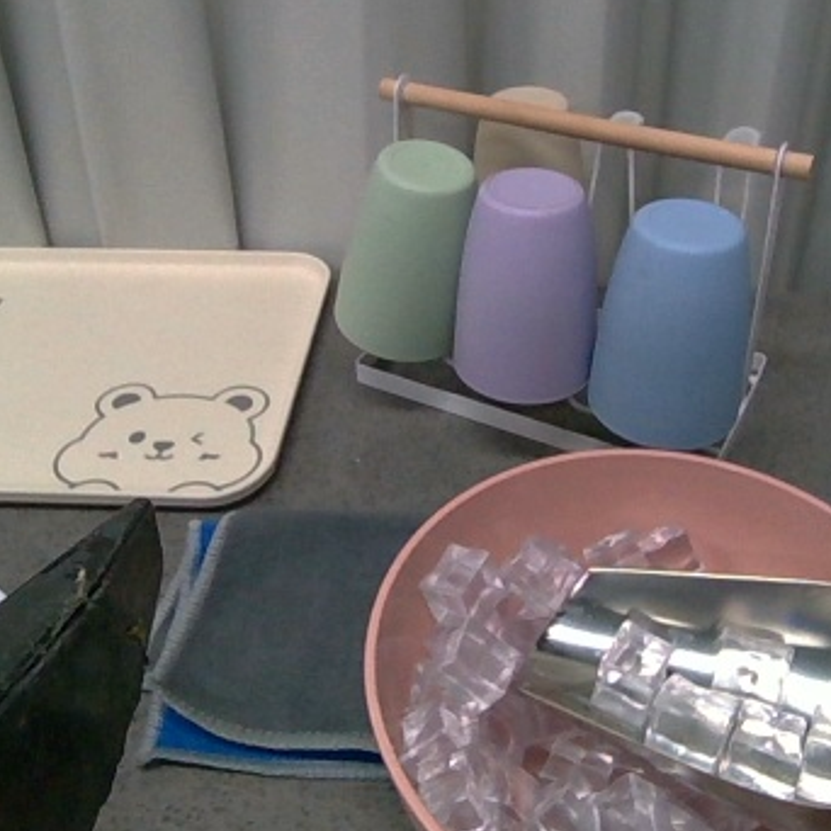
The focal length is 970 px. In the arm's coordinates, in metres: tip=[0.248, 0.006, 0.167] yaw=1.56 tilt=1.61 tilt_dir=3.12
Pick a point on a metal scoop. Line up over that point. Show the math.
Metal scoop: at (824, 676)
Where the gripper would land: below the image
Gap right in the image ≈ 0.107 m
Gap up in the image ≈ 0.143 m
Image right, in the arm's axes = (cos(yaw), sin(yaw)) = (cos(1.56), sin(1.56)) = (0.011, 1.000)
Image up, in the arm's axes = (-sin(yaw), cos(yaw)) = (-1.000, 0.011)
Move = gap right × image right + gap up × image up = 0.107 × (0.011, 1.000) + 0.143 × (-1.000, 0.011) = (-0.142, 0.109) m
Target = tip + move = (0.248, 0.006) + (-0.142, 0.109) = (0.106, 0.115) m
Length of the move = √((-0.142)² + 0.109²) = 0.179 m
Lined up before moving (within 0.02 m)? 0.179 ≥ 0.02, so no
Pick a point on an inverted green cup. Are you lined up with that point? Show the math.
Inverted green cup: at (406, 249)
Where the gripper would land: below the image
Gap right in the image ≈ -0.037 m
Gap up in the image ≈ 0.385 m
Image right, in the arm's axes = (cos(yaw), sin(yaw)) = (cos(1.56), sin(1.56)) = (0.011, 1.000)
Image up, in the arm's axes = (-sin(yaw), cos(yaw)) = (-1.000, 0.011)
Move = gap right × image right + gap up × image up = -0.037 × (0.011, 1.000) + 0.385 × (-1.000, 0.011) = (-0.385, -0.033) m
Target = tip + move = (0.248, 0.006) + (-0.385, -0.033) = (-0.137, -0.027) m
Length of the move = √((-0.385)² + (-0.033)²) = 0.386 m
Lined up (within 0.02 m)? 0.386 ≥ 0.02, so no
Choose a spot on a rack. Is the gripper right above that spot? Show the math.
Rack: at (589, 127)
Where the gripper would land: below the image
Gap right in the image ≈ 0.062 m
Gap up in the image ≈ 0.434 m
Image right, in the arm's axes = (cos(yaw), sin(yaw)) = (cos(1.56), sin(1.56)) = (0.011, 1.000)
Image up, in the arm's axes = (-sin(yaw), cos(yaw)) = (-1.000, 0.011)
Move = gap right × image right + gap up × image up = 0.062 × (0.011, 1.000) + 0.434 × (-1.000, 0.011) = (-0.433, 0.067) m
Target = tip + move = (0.248, 0.006) + (-0.433, 0.067) = (-0.185, 0.073) m
Length of the move = √((-0.433)² + 0.067²) = 0.438 m
Lined up (within 0.02 m)? 0.438 ≥ 0.02, so no
